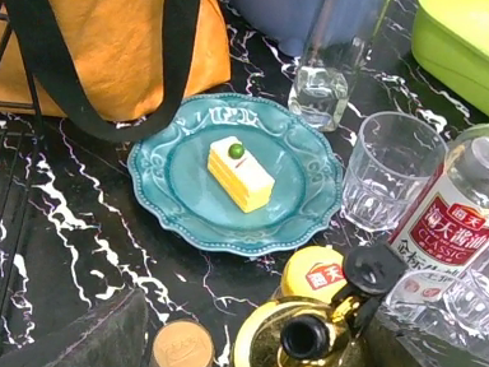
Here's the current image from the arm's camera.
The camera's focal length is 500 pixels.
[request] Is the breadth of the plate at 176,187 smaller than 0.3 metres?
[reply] yes
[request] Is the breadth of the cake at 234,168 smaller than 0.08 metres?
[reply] yes
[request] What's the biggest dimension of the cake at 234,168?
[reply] about 7.4 centimetres
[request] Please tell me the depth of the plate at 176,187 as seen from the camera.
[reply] about 46.9 centimetres
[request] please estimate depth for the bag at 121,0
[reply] about 39.7 centimetres
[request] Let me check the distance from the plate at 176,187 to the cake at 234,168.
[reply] about 6.3 centimetres
